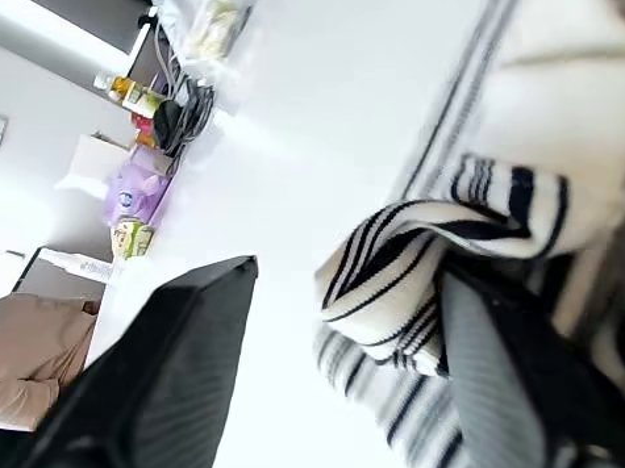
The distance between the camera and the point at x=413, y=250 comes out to 0.088 m.
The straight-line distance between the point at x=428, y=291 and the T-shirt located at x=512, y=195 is 0.028 m.
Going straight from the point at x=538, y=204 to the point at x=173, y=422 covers 0.078 m.
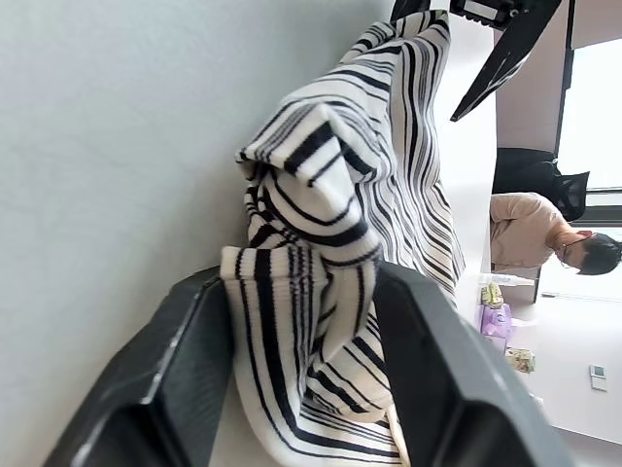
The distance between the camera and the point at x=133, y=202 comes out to 0.078 m.
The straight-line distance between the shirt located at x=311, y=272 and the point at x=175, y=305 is 0.034 m.
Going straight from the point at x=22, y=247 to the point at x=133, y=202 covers 0.025 m.
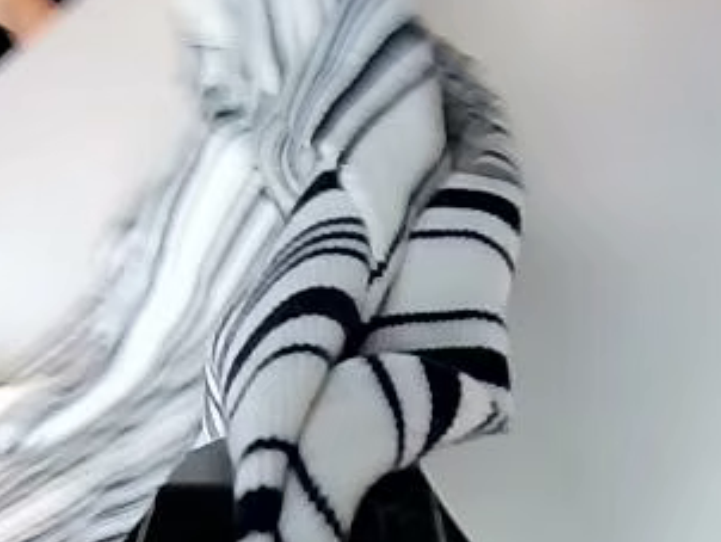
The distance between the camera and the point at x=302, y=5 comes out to 0.147 m.
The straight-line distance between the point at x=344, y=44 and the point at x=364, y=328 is 0.061 m.
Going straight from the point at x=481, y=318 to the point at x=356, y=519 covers 0.036 m.
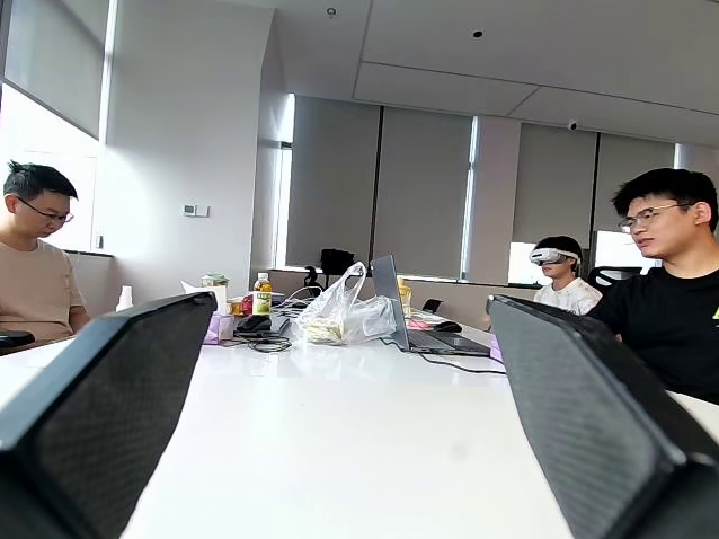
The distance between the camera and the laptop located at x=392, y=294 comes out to 0.898 m.
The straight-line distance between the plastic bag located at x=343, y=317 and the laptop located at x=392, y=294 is 0.144 m.
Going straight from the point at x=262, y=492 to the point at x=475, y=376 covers 0.492 m.
